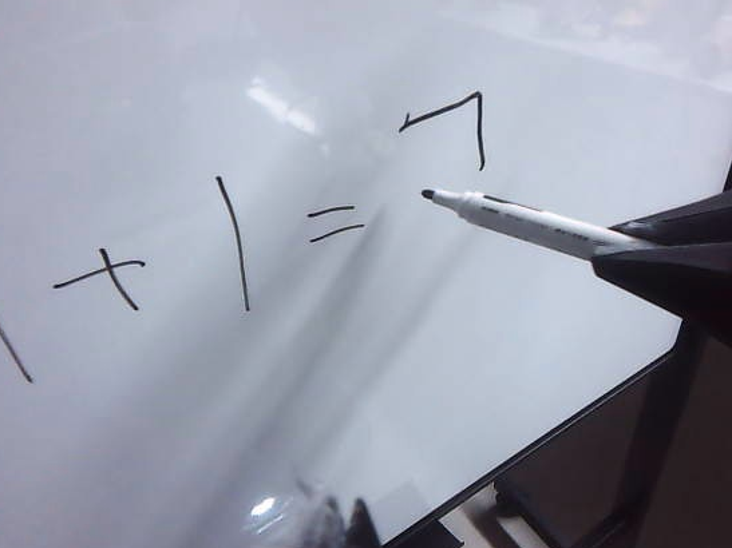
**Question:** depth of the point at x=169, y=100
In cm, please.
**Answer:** 23.1 cm.

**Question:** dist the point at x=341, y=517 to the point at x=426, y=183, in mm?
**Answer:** 252 mm.

